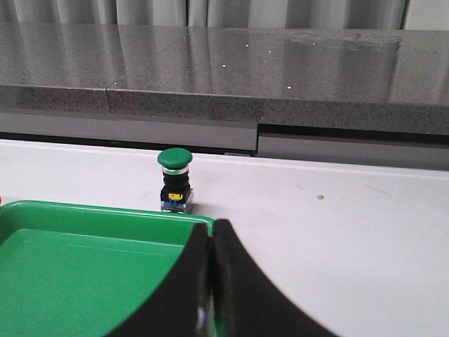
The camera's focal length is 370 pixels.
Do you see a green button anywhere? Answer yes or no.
Yes.
